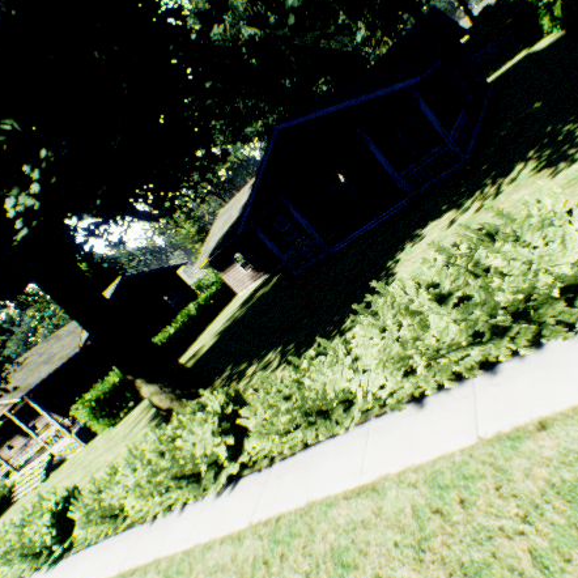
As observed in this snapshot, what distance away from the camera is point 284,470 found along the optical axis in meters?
7.31

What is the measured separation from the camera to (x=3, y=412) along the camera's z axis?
27151 millimetres

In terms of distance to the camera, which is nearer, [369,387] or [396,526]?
[396,526]

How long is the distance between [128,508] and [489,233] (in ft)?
31.6

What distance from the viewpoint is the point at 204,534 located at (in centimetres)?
767

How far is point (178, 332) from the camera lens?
30.0m

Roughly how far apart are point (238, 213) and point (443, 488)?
26524mm

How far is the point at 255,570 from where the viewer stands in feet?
19.2

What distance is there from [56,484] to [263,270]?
16113mm

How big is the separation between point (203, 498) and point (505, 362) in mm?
6543

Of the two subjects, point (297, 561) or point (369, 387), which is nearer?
point (297, 561)

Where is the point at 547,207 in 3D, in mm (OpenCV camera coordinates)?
(3320, -1048, 4958)

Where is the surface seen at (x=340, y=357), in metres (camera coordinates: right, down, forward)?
(0.92, 1.16, 7.18)

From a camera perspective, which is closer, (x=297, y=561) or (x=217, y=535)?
(x=297, y=561)

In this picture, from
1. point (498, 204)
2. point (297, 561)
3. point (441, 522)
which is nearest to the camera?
point (441, 522)

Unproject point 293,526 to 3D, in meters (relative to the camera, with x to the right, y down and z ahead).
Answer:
(0.11, 3.22, 5.96)

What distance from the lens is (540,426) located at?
13.5ft

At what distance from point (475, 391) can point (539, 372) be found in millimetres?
850

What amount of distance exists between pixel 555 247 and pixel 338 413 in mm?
4167

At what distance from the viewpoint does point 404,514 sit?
4630 millimetres

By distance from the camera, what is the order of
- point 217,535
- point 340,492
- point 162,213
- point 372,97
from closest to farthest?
point 340,492, point 217,535, point 162,213, point 372,97

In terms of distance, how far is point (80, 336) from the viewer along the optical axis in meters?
30.5

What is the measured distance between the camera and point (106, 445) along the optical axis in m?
22.1
